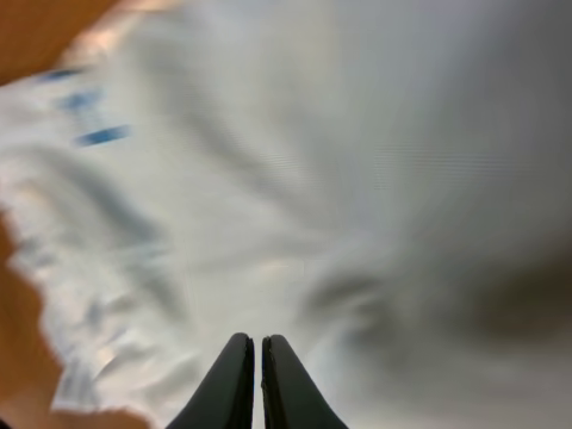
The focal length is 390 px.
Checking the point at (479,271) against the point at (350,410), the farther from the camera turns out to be the point at (350,410).
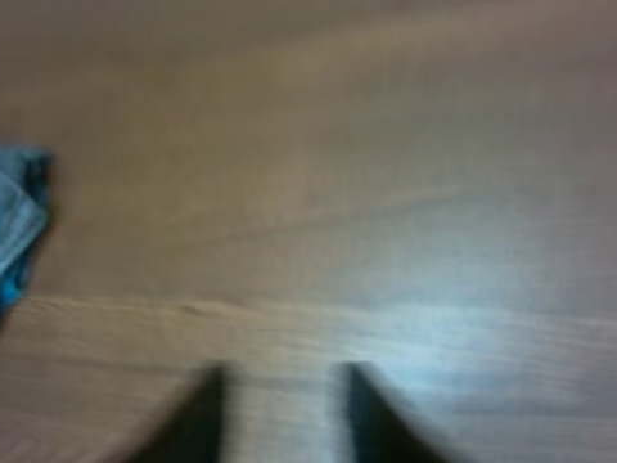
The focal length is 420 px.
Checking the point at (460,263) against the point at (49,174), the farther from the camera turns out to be the point at (49,174).
